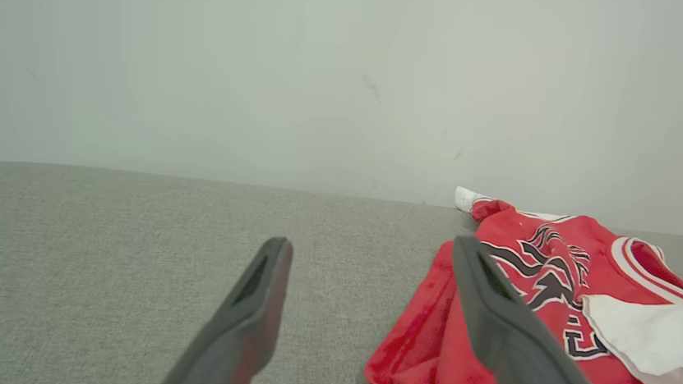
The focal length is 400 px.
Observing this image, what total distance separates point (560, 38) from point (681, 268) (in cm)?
34.9

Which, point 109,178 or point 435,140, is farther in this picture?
point 435,140

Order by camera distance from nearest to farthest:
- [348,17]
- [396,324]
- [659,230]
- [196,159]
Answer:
[396,324] → [348,17] → [196,159] → [659,230]

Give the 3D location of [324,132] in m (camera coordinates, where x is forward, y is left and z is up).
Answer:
(0.591, 0.024, 0.086)

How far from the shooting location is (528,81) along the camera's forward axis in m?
0.589

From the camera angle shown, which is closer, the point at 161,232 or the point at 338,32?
the point at 161,232

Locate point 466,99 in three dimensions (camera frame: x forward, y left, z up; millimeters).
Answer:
(593, -185, 137)

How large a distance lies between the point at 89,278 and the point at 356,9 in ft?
1.432

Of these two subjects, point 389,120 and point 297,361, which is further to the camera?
point 389,120

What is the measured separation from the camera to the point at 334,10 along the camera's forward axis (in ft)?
1.718

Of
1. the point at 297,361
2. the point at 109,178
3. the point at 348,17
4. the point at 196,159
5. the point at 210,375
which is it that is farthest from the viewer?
the point at 196,159

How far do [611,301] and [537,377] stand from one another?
11.42 inches

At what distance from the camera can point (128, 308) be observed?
0.742ft

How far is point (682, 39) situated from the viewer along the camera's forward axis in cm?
58.4

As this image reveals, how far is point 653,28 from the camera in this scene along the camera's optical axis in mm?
573

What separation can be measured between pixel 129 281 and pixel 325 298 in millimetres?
120

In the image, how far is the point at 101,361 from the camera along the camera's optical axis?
0.194 meters

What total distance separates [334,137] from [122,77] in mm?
286

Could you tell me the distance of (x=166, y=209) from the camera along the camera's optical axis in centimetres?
32.9

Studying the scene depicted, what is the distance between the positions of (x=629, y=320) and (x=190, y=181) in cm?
38.2

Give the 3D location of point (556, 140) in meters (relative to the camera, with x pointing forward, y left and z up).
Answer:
(0.637, -0.347, 0.084)

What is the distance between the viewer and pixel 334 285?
0.272 meters

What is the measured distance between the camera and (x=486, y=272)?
0.088 m
